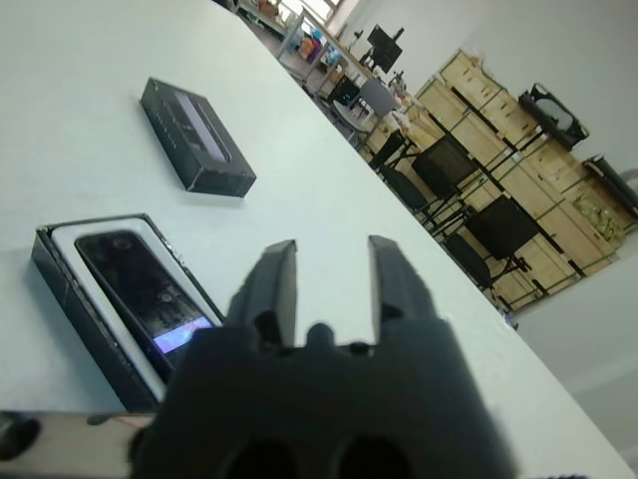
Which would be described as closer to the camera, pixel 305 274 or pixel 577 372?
pixel 305 274

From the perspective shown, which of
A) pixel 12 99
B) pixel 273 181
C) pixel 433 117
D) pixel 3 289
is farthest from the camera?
pixel 433 117

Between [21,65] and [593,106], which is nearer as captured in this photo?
[21,65]

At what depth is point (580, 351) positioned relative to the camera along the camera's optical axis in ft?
6.968

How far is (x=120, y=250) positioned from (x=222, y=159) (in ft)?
0.418

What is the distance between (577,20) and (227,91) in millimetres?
3368

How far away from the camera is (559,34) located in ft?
7.851

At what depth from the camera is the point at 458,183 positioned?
95.39 inches

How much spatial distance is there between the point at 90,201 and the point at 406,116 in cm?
307.1

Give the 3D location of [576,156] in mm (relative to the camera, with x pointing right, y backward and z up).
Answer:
(2040, -2407, 826)

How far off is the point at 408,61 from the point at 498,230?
2.188m

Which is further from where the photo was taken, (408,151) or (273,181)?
(408,151)

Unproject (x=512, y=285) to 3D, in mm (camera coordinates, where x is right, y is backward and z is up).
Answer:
(1524, -2451, -245)

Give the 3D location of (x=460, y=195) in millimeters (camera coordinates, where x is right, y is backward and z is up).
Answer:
(1142, -2579, 534)

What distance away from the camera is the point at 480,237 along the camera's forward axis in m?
2.376

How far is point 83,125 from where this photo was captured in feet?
0.663

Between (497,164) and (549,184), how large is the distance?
424mm

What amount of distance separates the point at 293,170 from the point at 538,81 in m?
3.133

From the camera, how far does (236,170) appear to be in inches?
9.66

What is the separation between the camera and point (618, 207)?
7.237ft

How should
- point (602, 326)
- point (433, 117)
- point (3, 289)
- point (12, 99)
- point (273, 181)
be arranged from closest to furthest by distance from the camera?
point (3, 289) → point (12, 99) → point (273, 181) → point (602, 326) → point (433, 117)

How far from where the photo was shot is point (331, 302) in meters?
0.258

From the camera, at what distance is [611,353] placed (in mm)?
2023
